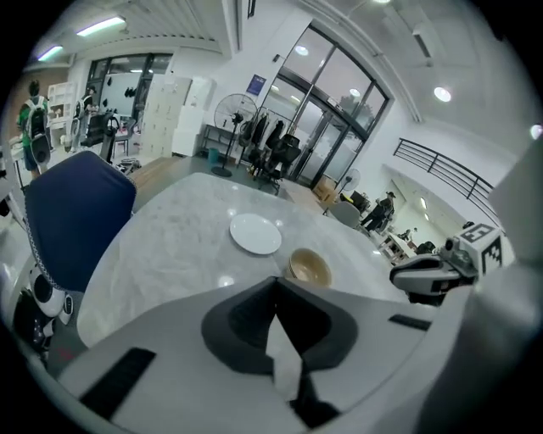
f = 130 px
A straight line from point x=392, y=248 to the bowl at x=308, y=266 would be 189.3 in long.
Point x=281, y=120 lies at a distance from point x=197, y=196 of about 124.7 in.
In camera coordinates, the bowl at x=308, y=266 has a depth of 13.0 in.
